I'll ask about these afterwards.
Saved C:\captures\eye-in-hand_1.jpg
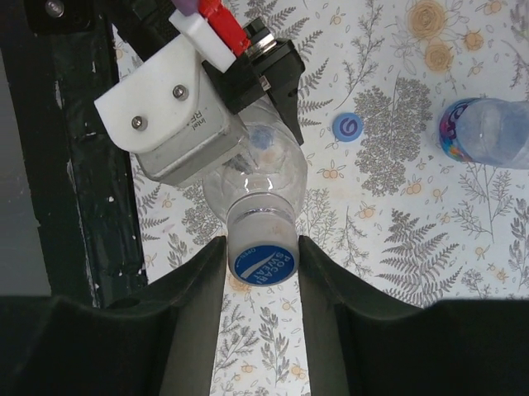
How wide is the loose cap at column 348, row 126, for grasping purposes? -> 32 mm
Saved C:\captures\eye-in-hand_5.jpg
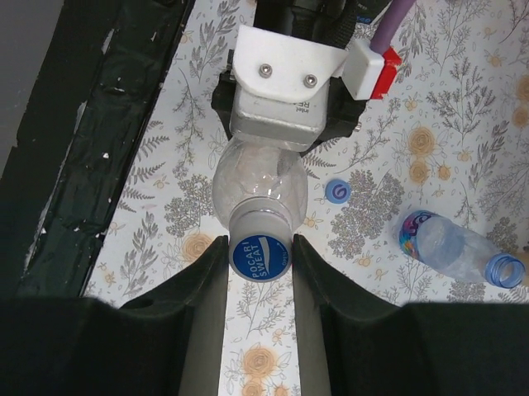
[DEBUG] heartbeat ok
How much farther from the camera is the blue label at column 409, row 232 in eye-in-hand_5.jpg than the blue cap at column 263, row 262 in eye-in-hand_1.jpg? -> 260 mm
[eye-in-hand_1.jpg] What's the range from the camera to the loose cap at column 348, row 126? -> 349 mm
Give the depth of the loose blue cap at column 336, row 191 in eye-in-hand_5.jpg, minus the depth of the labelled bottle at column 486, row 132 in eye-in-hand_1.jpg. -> 151 mm
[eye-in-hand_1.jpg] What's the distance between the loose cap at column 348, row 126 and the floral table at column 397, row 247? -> 153 mm
